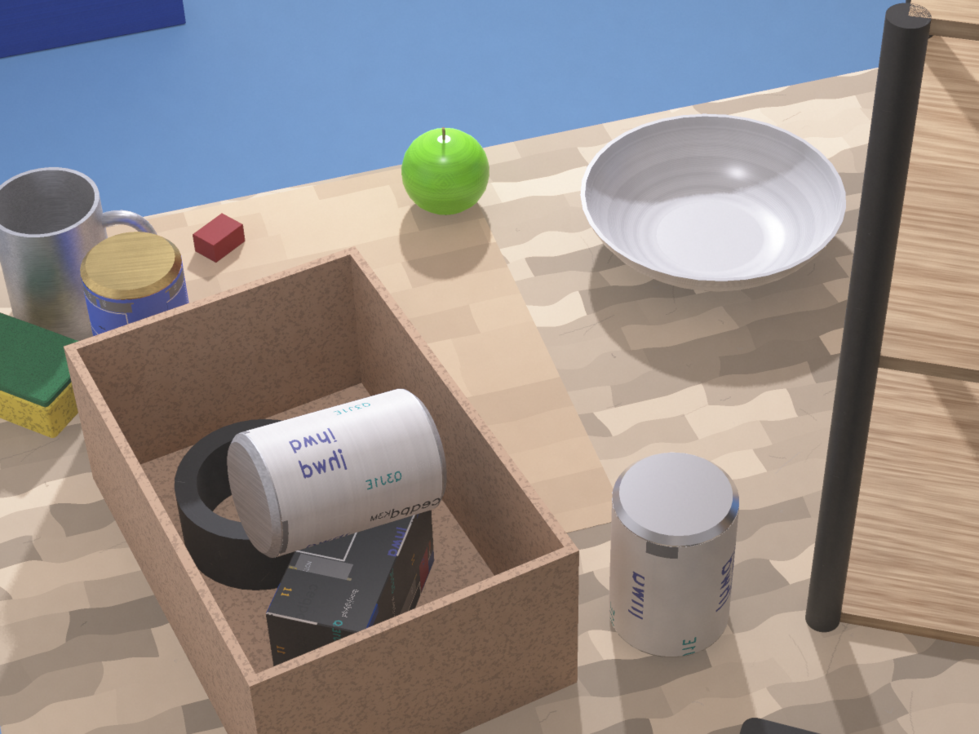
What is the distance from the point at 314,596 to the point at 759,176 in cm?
55.6

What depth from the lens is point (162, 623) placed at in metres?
1.283

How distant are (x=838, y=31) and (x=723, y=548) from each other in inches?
76.95

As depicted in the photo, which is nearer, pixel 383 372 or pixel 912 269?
pixel 912 269

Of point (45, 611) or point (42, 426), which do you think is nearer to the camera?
point (45, 611)

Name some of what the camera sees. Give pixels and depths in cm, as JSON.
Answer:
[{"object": "bowl", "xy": [713, 201], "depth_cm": 156.3}, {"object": "mug", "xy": [55, 255], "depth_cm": 141.2}]

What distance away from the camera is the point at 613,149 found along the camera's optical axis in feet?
5.091

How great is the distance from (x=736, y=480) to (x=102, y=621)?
0.418 metres

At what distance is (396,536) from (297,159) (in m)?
1.663

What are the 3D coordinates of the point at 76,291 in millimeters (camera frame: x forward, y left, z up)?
(1439, 287, 52)

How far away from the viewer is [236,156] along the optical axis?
283.7cm

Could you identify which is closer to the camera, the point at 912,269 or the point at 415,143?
the point at 912,269

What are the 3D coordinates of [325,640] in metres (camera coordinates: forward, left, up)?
(1.187, 0.094, -0.157)

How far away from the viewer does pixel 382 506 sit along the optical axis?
1185 millimetres

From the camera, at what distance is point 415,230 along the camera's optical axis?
5.089ft

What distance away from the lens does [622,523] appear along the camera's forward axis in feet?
3.918

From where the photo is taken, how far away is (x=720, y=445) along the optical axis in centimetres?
138.4

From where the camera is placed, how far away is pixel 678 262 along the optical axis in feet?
4.964
